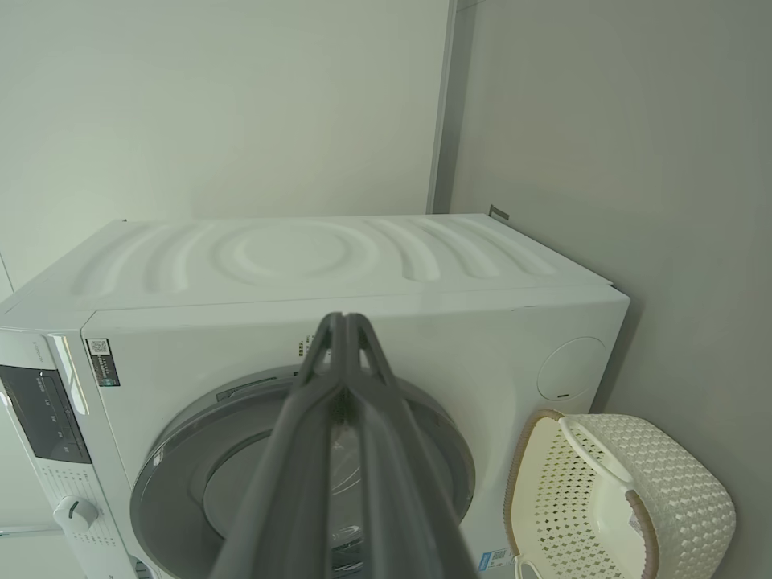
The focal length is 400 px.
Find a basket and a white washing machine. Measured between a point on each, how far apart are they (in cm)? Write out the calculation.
Basket: at (608, 531), depth ≈ 56.5 cm
White washing machine: at (143, 346), depth ≈ 43.6 cm
Difference across the image ≈ 68.4 cm
Depth difference = 56.5 − 43.6 = 12.9 cm
Straight-line distance = √(difference across the image² + depth difference²) = √(68.4² + 12.9²) = 69.6 cm
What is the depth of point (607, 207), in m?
0.572
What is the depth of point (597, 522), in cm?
58.4
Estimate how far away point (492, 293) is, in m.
0.523
